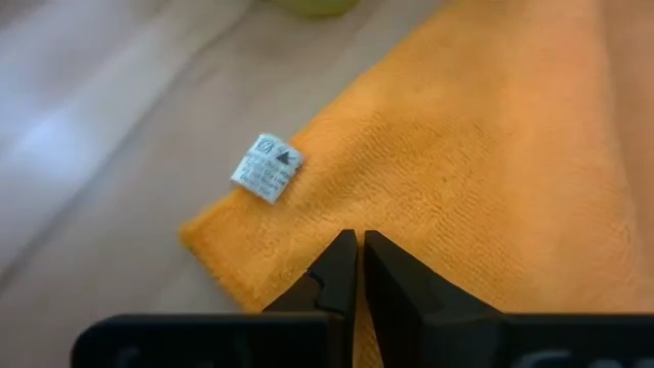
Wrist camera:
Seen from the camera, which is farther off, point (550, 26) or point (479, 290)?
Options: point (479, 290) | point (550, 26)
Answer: point (550, 26)
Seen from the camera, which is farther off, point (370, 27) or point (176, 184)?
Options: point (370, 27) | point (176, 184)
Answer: point (370, 27)
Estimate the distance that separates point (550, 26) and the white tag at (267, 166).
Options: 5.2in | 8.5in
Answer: 5.2in
